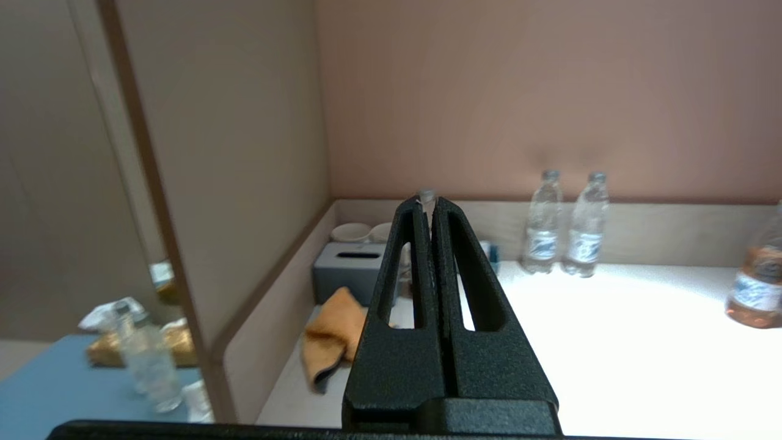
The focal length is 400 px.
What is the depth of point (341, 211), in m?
0.946
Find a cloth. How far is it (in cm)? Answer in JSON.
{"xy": [333, 327], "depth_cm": 65.1}
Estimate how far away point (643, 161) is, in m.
0.838
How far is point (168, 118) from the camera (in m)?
0.383
